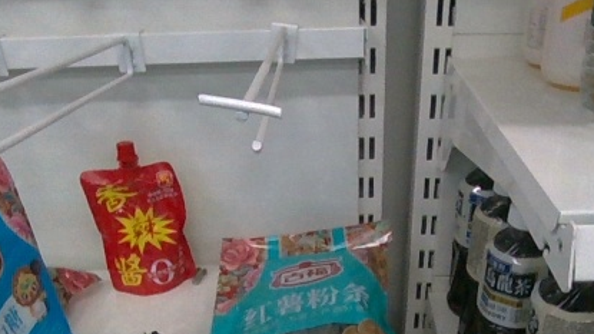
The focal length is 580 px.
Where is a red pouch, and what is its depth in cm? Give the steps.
Location: (135, 199)
Edge pixels: (100, 230), (183, 204)
Span in the image = √((183 − 100)² + (230 − 204)²) = 87 px
True span ≈ 9.1 cm
Depth = focal length × true span / span in the image = 580 × 9.1 / 87 = 60.7 cm
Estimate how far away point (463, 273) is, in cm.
65.4
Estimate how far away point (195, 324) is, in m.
0.604
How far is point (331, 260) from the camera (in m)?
0.623
